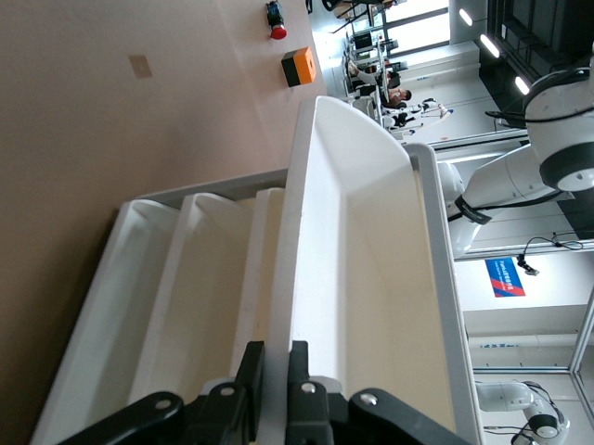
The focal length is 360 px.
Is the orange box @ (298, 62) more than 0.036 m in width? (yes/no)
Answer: Yes
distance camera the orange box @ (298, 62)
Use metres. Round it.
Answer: Approx. 0.87 m
